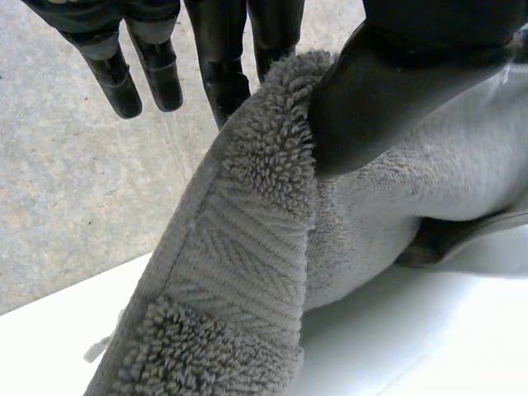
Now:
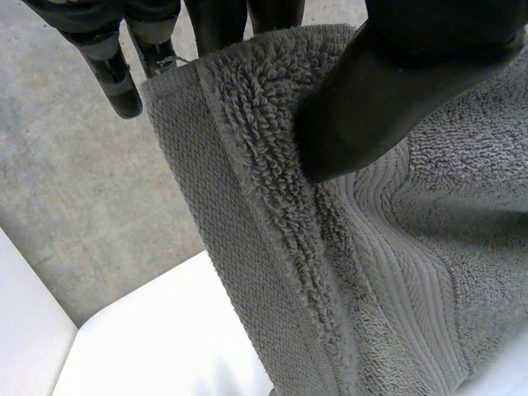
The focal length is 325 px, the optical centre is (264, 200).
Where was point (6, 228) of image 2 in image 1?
out of view
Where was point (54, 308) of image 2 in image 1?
out of view
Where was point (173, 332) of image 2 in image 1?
out of view
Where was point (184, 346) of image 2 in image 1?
out of view
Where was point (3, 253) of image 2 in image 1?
out of view
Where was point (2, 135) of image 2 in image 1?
out of view
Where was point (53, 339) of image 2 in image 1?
out of view
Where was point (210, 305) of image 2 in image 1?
[31, 361]
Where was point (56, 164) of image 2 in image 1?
out of view
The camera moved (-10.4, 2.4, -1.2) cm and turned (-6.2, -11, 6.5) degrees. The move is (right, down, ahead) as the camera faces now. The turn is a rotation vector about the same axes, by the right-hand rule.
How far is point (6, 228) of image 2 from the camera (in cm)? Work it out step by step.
In image 1: out of view, so can't triangulate
Depth ≈ 56.5 cm
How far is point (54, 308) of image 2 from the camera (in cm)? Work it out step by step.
In image 1: out of view, so can't triangulate
Depth ≈ 57.6 cm
